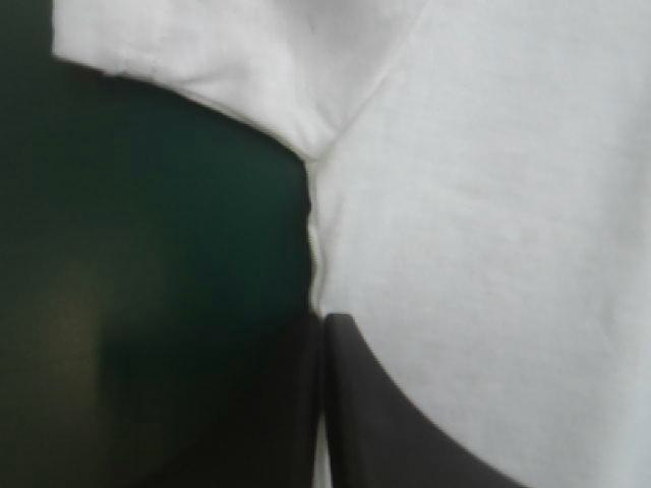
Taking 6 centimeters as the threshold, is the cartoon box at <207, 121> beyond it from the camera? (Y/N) This photo doesn't show any cartoon box.
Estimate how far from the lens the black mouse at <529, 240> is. I can't answer that: there isn't a black mouse in the photo.
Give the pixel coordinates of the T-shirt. <488, 203>
